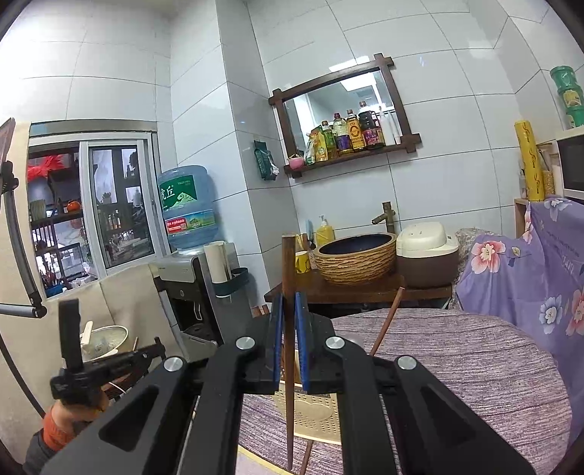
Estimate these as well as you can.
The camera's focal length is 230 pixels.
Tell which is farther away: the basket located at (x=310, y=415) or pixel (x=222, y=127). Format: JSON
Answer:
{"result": "pixel (x=222, y=127)"}
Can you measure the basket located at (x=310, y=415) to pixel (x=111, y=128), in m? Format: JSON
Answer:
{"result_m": 1.424}
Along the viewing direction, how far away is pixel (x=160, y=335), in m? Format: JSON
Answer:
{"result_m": 1.020}
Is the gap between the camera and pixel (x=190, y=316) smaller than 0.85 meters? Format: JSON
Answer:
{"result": false}
